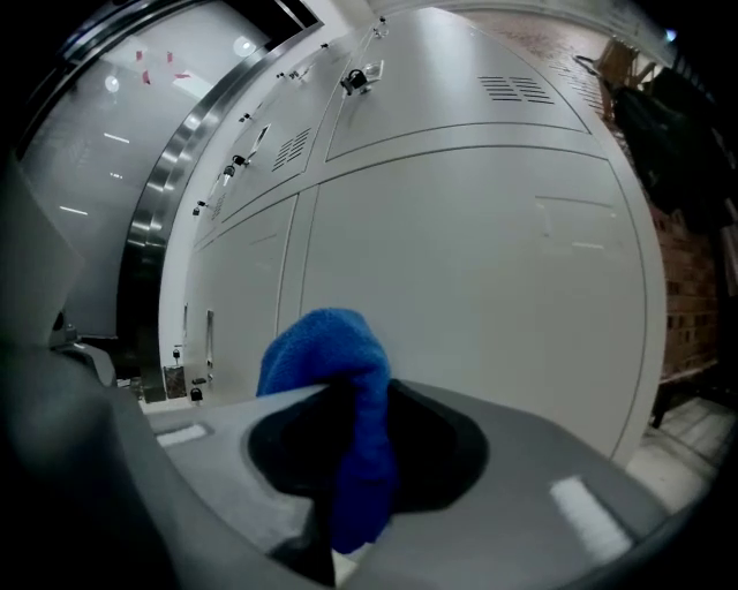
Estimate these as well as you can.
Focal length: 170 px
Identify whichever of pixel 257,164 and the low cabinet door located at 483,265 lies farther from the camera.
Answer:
pixel 257,164
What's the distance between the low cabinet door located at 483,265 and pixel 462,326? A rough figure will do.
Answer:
38 mm
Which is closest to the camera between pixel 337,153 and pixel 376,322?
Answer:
pixel 376,322
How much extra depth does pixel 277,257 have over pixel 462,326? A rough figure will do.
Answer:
78 mm
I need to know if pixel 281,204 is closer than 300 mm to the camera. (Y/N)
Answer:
Y
